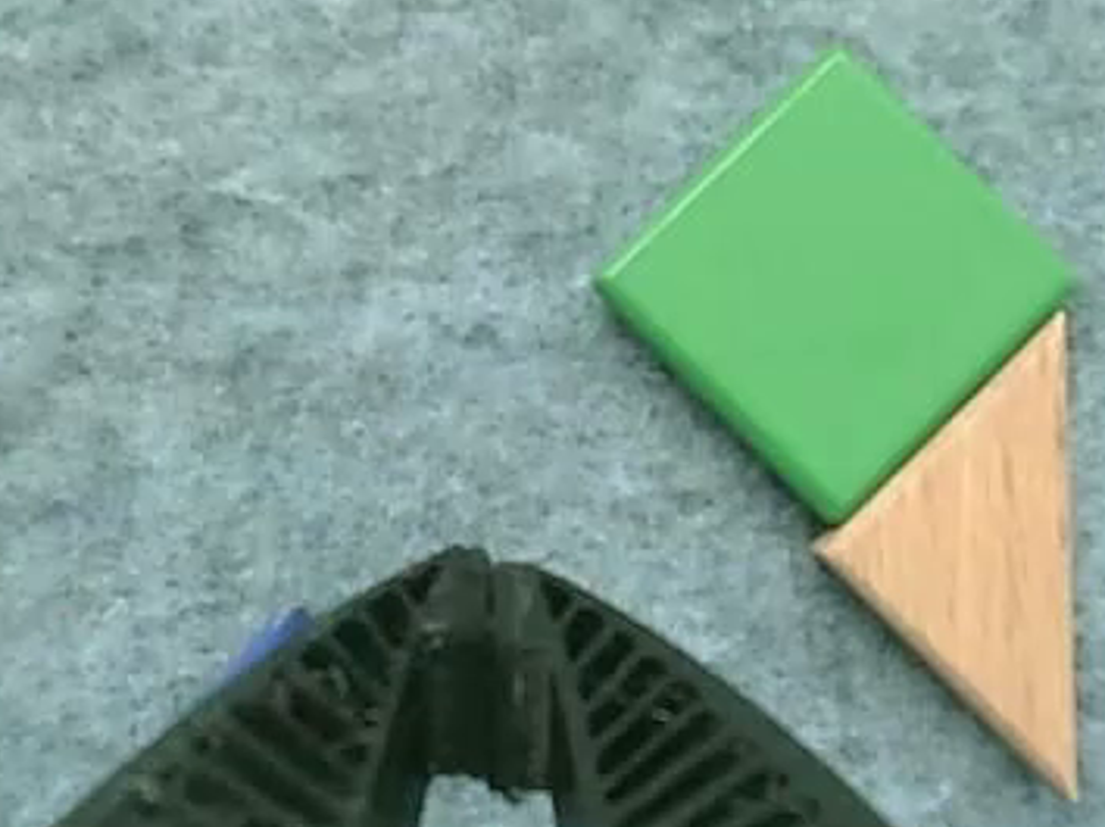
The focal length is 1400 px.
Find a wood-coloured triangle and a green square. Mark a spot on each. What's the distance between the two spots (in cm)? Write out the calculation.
Wood-coloured triangle: at (987, 557), depth ≈ 13.8 cm
Green square: at (838, 279), depth ≈ 14.0 cm
Gap across the image ≈ 3.1 cm
Depth gap = 14.0 - 13.8 = 0.2 cm
Straight-line distance = sqrt(gap across the image^2 + depth gap^2) = sqrt(3.1^2 + 0.2^2) = 3.1 cm
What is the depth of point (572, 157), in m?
0.150
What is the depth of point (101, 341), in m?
0.148
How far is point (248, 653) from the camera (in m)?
0.140
